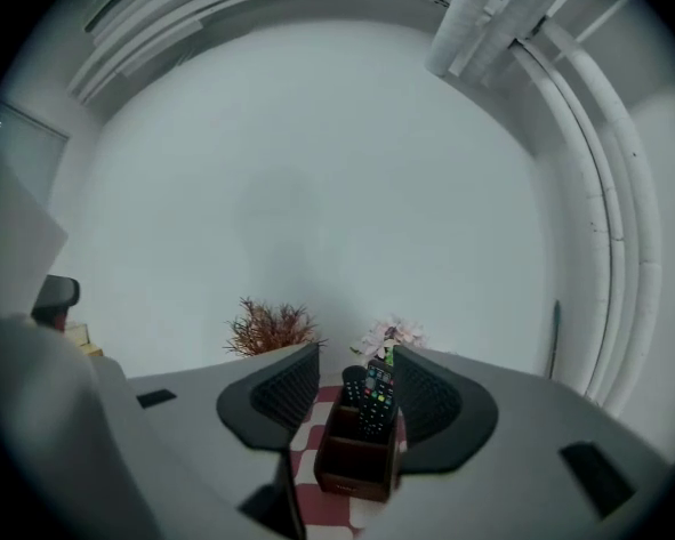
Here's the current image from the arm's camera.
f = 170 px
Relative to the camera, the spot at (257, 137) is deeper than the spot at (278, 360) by 396 millimeters.
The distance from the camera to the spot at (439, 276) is 476 millimeters.
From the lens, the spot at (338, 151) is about 477 millimeters away.
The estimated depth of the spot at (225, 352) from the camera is 497 millimeters.
